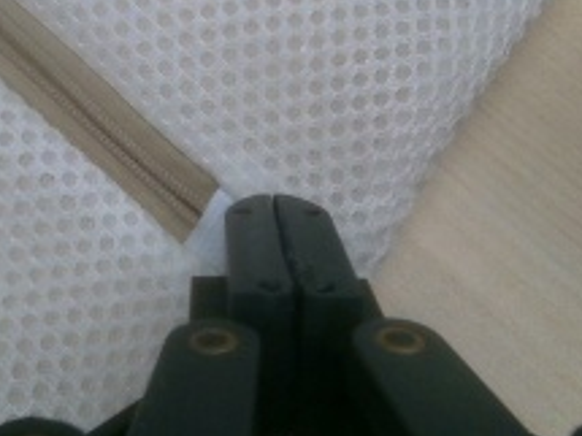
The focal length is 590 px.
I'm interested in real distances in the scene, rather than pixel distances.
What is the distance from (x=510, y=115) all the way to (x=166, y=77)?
0.071 m

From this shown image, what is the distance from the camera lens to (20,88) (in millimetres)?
96

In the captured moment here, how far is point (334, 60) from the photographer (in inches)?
3.94

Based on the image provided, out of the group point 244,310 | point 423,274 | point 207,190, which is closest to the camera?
point 244,310

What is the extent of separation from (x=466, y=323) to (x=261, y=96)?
0.192 ft

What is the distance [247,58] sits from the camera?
0.099 meters

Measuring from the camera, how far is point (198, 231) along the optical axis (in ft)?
0.305

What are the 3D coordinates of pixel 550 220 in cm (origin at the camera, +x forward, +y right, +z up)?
(12.2, 5.0, 0.0)

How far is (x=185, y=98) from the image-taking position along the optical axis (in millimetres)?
97

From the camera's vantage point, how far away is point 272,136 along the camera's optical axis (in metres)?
0.098

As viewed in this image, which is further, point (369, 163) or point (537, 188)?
point (537, 188)

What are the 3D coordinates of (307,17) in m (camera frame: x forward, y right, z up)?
(0.101, 0.003, 0.034)

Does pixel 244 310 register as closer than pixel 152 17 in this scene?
Yes

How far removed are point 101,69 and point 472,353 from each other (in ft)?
0.281

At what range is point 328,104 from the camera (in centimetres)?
9.9

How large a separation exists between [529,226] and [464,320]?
0.91 inches

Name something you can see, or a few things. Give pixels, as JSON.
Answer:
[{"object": "mesh", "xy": [323, 17]}]

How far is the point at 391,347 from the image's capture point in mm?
66
